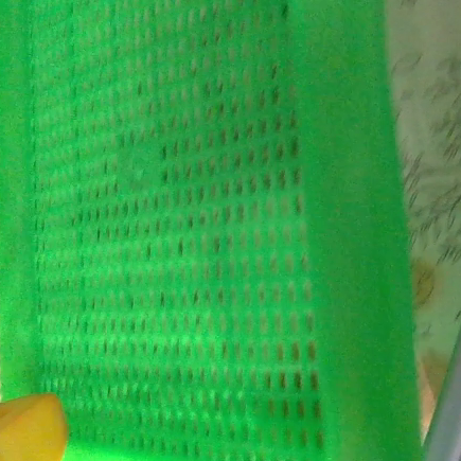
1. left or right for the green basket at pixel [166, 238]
left
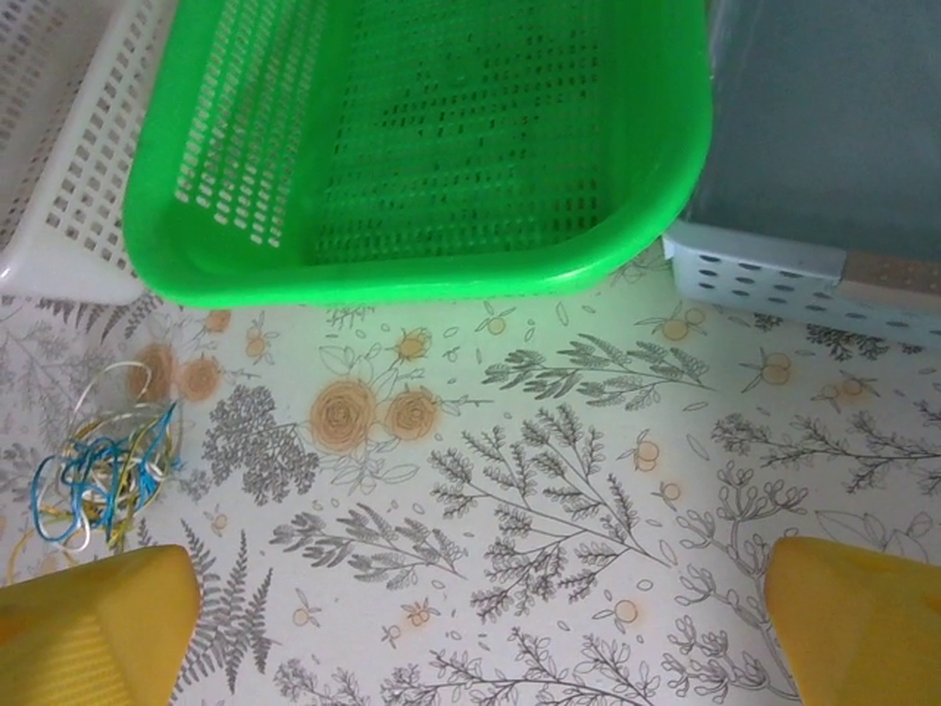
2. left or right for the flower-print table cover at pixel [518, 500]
right
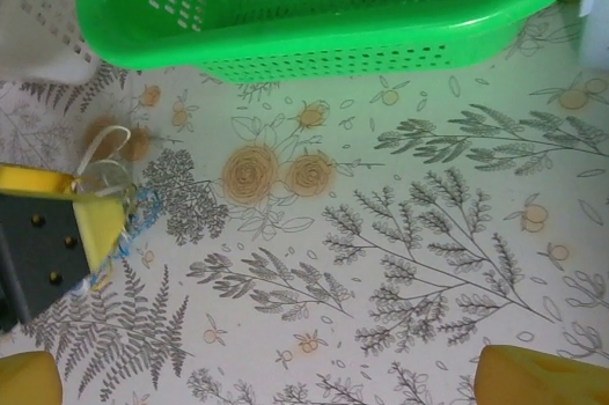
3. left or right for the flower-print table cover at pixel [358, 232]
right
